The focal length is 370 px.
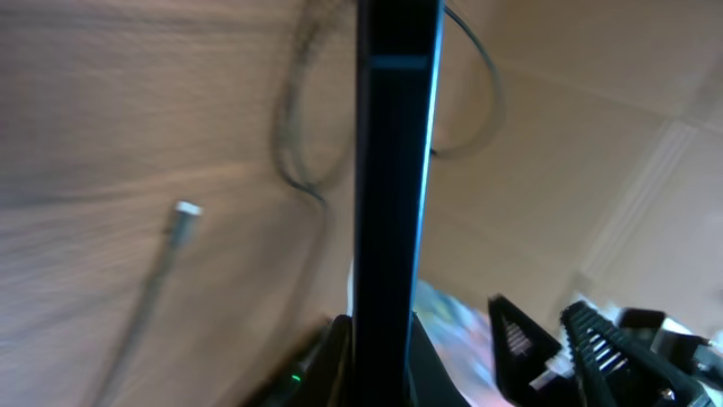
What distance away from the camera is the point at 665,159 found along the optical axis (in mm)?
761

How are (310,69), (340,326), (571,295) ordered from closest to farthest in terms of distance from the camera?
(340,326)
(310,69)
(571,295)

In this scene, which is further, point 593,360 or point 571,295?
point 571,295

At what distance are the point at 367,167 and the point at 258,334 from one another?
0.444m

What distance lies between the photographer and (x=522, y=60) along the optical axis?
81.8 centimetres

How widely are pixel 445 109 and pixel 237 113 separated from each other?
0.634m

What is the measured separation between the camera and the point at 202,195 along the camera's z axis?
0.851 feet

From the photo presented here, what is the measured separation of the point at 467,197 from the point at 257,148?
74.4 cm

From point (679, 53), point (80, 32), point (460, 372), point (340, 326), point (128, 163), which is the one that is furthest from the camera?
point (460, 372)

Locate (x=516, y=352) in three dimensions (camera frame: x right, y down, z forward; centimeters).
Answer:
(12.8, 12.3, 30.3)

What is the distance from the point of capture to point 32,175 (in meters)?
0.161

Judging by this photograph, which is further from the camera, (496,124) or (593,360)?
(496,124)

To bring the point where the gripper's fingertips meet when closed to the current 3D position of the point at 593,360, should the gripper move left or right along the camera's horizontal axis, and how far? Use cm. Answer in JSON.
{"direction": "right", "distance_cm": 13.3}

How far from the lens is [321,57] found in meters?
0.314

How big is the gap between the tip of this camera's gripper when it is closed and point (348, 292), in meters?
0.668

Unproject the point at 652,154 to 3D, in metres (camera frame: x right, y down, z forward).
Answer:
(0.613, -0.106, 0.768)

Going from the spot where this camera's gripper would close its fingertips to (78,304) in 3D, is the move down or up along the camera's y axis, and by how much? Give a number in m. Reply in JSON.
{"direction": "down", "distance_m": 0.024}

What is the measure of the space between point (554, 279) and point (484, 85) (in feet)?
1.672

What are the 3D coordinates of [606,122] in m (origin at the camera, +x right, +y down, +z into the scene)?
(0.526, -0.177, 0.786)

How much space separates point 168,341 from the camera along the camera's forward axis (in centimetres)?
29.8

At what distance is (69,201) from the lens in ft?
0.587

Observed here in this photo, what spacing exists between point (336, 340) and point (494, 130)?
88.8 cm

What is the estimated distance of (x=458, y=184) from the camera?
0.946 meters

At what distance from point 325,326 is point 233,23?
0.587 metres

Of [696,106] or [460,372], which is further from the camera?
[460,372]

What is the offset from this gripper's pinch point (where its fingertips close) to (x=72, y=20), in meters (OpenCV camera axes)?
(-0.118, -0.109, 0.055)

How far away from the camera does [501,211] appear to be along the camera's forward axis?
922mm
